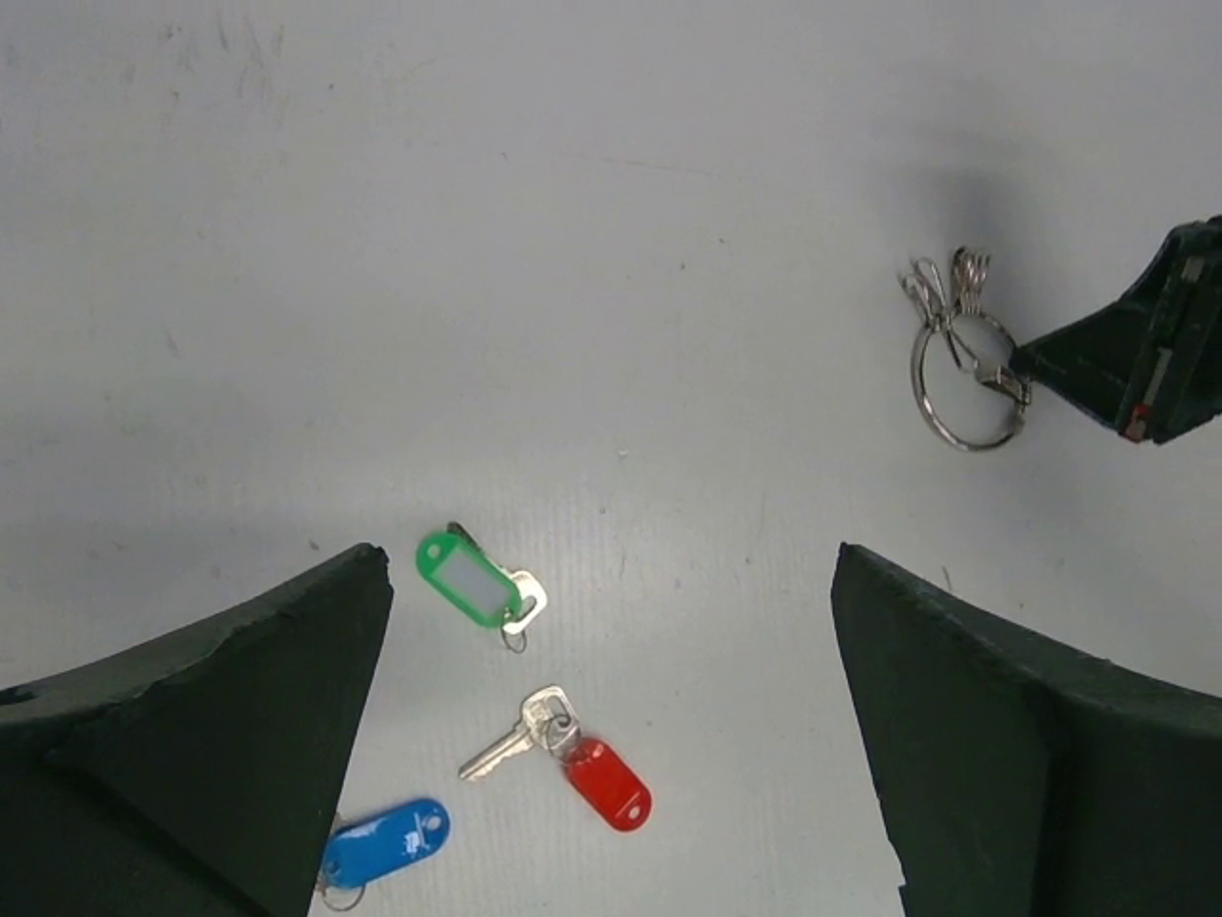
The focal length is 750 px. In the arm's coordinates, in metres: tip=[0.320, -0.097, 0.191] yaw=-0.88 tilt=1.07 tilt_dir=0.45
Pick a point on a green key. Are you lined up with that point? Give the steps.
Green key: pixel (470, 577)
Going straight down, the gripper lands at: (453, 563)
Gap right in the image ≈ 0.007 m
Gap up in the image ≈ -0.006 m
Image right, in the arm's axes = (cos(yaw), sin(yaw)) = (cos(-0.88), sin(-0.88)) = (0.637, -0.771)
Image up, in the arm's axes = (-sin(yaw), cos(yaw)) = (0.771, 0.637)
Move = gap right × image right + gap up × image up = 0.007 × (0.637, -0.771) + (-0.006) × (0.771, 0.637) = (0.000, -0.009) m
Target = tip + move = (0.320, -0.097) + (0.000, -0.009) = (0.320, -0.106) m
Distance to move = √(0.000² + (-0.009)²) = 0.009 m
Lined up (within 0.02 m)? 0.009 < 0.02, so yes
